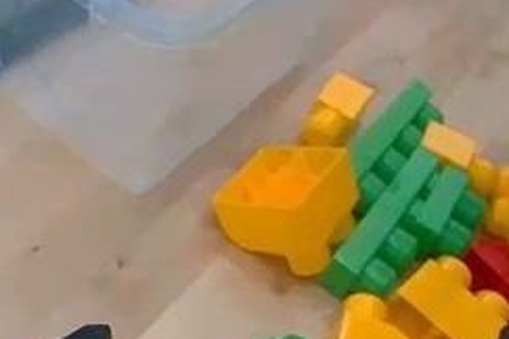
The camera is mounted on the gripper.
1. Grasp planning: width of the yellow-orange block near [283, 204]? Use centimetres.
7.7 cm
